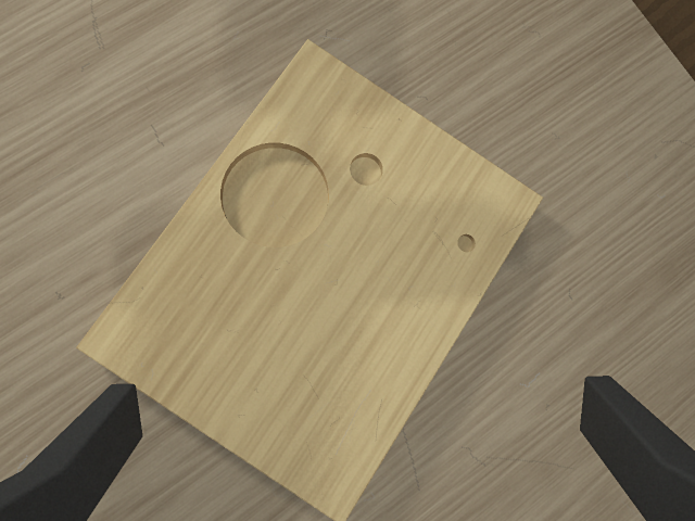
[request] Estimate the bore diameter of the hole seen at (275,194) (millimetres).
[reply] About 43 mm.
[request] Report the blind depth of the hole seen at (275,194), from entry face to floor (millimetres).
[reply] About 6 mm.
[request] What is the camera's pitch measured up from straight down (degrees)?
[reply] About 10°.
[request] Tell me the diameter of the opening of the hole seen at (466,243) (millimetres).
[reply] About 8 mm.
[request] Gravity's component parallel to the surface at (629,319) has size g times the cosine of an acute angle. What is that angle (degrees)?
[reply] About 90°.
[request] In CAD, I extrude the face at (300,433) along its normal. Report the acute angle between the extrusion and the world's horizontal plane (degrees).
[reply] About 90°.
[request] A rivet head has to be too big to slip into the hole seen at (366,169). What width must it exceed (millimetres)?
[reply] About 14 mm.
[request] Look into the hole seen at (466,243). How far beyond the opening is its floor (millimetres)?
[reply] About 4 mm.
